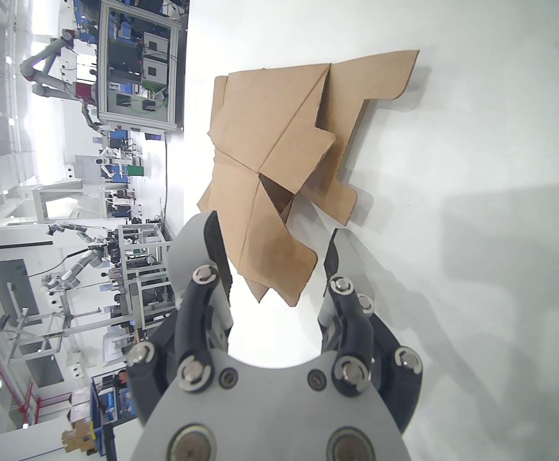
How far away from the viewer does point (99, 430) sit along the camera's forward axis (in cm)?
312.9

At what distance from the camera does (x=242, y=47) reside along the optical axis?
0.688 ft

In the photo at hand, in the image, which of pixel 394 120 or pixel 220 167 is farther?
pixel 220 167

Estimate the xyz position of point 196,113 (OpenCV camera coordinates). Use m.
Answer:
(-0.126, -0.197, 0.338)

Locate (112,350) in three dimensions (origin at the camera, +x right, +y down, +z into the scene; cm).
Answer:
(-266.6, 194.5, 329.8)

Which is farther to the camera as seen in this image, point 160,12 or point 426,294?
point 160,12

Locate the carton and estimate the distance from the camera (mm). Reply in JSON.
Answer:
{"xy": [280, 262], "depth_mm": 124}

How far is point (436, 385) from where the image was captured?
0.09 meters

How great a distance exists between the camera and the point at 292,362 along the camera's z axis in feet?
0.60

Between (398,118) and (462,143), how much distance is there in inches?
1.25

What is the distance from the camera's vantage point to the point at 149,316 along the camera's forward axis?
13.215 feet

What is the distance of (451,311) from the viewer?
0.284ft

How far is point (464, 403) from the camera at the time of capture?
8.2 centimetres

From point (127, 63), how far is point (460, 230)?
3800 millimetres

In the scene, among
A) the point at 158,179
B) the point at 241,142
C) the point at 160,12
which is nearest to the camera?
the point at 241,142

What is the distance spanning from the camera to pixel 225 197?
165mm

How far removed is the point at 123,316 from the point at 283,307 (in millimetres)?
4448

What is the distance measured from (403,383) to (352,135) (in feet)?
0.39
